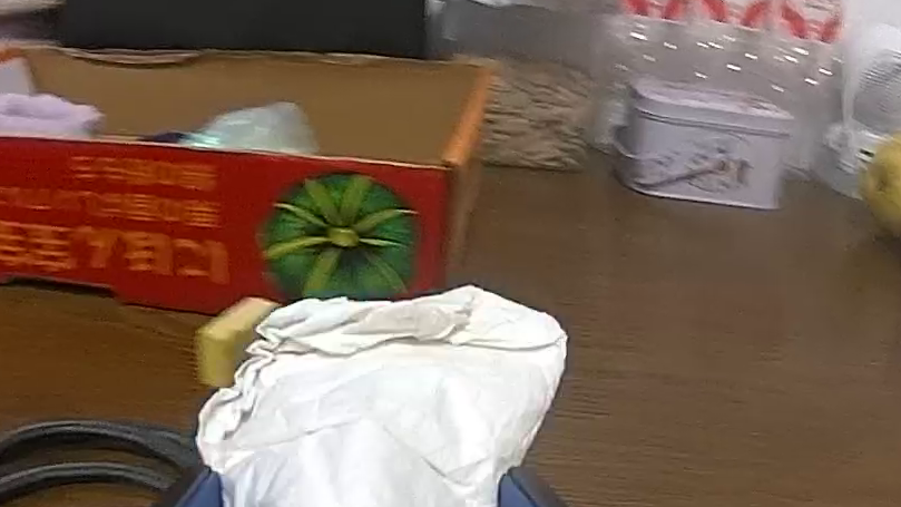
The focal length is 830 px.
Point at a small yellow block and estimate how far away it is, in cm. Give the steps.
Pixel: (225, 333)
Edges: (200, 381), (250, 298)
Apparent size = √((250 − 200)² + (381 − 298)²) = 97 px
Actual size ≈ 3.4 cm
Depth = focal length × actual size / apparent size = 830 × 3.4 / 97 = 29.1 cm
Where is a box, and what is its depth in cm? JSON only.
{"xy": [182, 227], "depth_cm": 31.2}
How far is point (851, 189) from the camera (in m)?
0.54
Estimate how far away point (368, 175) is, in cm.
28.8
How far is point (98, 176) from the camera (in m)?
0.31
